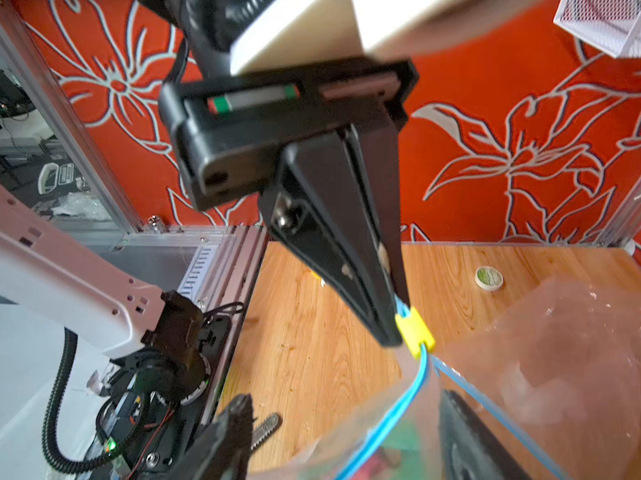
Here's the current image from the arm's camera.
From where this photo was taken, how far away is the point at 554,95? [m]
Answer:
0.434 m
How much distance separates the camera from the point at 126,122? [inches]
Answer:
21.7 in
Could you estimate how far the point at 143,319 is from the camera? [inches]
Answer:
12.8 in
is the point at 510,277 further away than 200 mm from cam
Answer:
Yes
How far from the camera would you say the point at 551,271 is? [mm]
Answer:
523 mm
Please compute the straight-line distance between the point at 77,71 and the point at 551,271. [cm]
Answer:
86.4 cm
